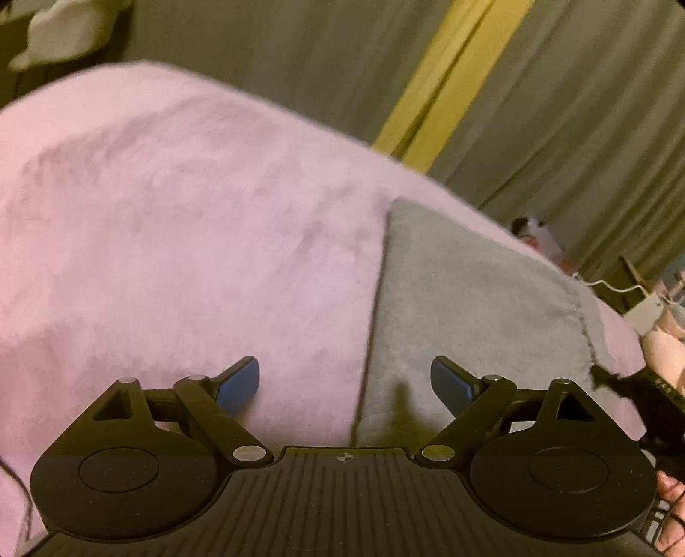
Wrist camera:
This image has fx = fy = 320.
Input: Estimate depth: the spot at pixel [322, 36]. Round it.
Output: About 83 cm
Input: Does the spot at pixel [571, 202] lie farther from the camera than the pink blanket @ [171, 236]?
Output: Yes
Input: From this vantage point, how far off is the spot at pixel [300, 415]? Round it.
Output: About 19 cm
Input: Could you check if the spot at pixel [227, 438] is closer to the camera than 3 cm?
Output: No
Input: Tell which is farther away: the spot at pixel [107, 179] or the spot at pixel [129, 143].
Output: The spot at pixel [129, 143]
Input: camera to the spot at pixel [607, 321] distance pls
Round it.
Output: About 51 cm
